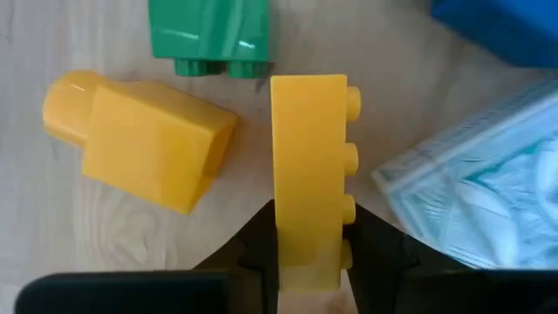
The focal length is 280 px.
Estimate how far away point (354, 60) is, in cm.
10.9
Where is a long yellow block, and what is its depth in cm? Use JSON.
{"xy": [307, 169], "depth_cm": 8.0}
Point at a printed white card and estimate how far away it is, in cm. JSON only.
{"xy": [475, 205], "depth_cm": 10.2}
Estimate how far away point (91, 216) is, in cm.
14.1
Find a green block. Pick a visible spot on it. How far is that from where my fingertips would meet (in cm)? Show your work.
Where the fingertips would meet: at (307, 209), depth ≈ 11.0 cm
Green block: at (209, 36), depth ≈ 8.4 cm
Ahead = object depth - fingertip depth = 8.4 - 11.0 = -2.6 cm
Right of the fingertips ≈ -3.2 cm
Down from the fingertips ≈ -5.6 cm
Straight-line distance = sqrt(ahead^2 + right^2 + down^2) = sqrt((-2.6)^2 + (-3.2)^2 + (-5.6)^2) = 7.0 cm
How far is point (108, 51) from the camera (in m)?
0.114
